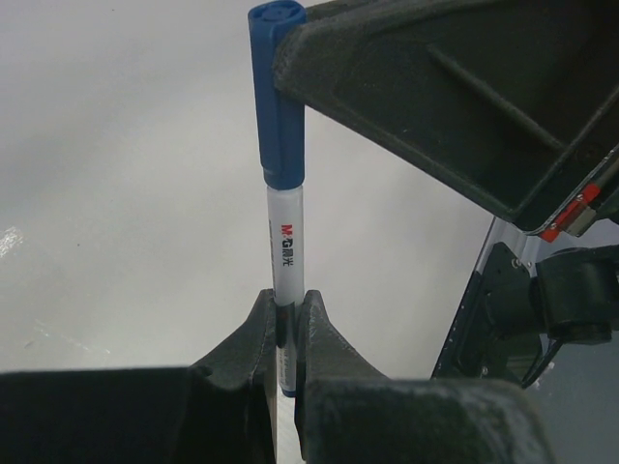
- Can you tell how far the surface at <446, 124> is from the camera? (in millimetres)
- 97 millimetres
- Which is farther from the spot the photo was taken from, the surface at <385, 366> or the surface at <289, 286>?
- the surface at <385, 366>
- Is it the surface at <119, 228> or the surface at <229, 100> that's farther from the camera?
- the surface at <229, 100>
- Depth of the surface at <437, 177> from the viewer? (in millimetres)
- 102 millimetres
- Distance of the surface at <402, 75> from the lens? (in millimetres)
- 87 millimetres
- How far apart are the surface at <289, 286> and the surface at <437, 177> in real space, point to point? (in millimetres)
- 55 millimetres
